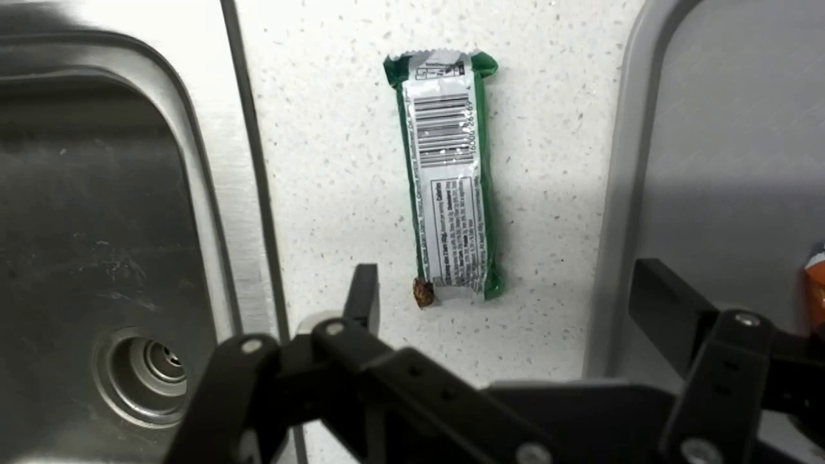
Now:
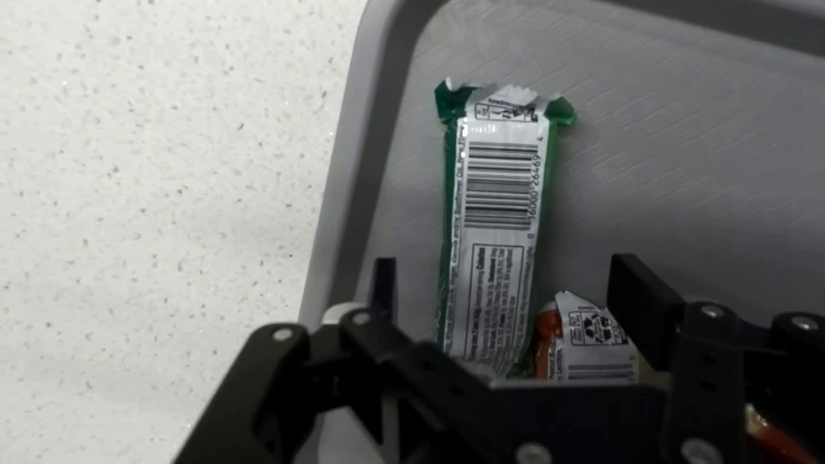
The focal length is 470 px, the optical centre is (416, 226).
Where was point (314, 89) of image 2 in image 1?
[571, 114]
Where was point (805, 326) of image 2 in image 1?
on the gripper
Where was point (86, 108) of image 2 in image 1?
[372, 174]
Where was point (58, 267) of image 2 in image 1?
hidden
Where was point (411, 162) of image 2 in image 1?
[670, 156]
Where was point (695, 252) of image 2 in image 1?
out of view
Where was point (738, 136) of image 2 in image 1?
out of view
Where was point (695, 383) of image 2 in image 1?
on the gripper
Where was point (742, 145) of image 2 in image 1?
out of view
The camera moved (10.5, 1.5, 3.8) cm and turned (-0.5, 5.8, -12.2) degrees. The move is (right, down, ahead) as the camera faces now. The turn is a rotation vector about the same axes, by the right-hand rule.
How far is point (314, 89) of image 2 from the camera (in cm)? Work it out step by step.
Match in image 1: (571, 114)
Lens distortion: small
Without the rotation = (571, 114) rotated by (0.5, -5.8, 12.2) degrees = (540, 142)
Disparity in x = 540 - 314 = 226 px
Pixels from centre = 540 - 416 = 124 px
Depth = (focal length × move right - pixels from centre × move ahead) / disparity = (470 × 10.5 - 124 × 3.8) / 226 = (4935 - 471.2) / 226 = 4463.8 / 226 = 19.8 cm
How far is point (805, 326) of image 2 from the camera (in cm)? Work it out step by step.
Match in image 1: it moves with the camera, so can't triangulate
Estimated depth ≈ 11.0 cm
